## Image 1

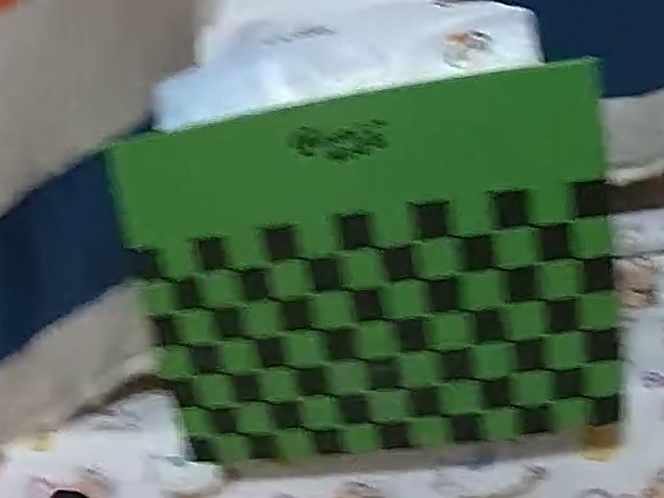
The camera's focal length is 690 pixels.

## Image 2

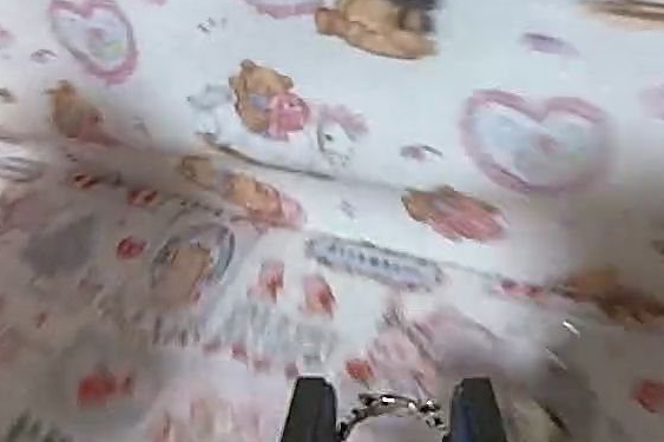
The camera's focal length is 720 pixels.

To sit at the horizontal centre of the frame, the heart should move left.
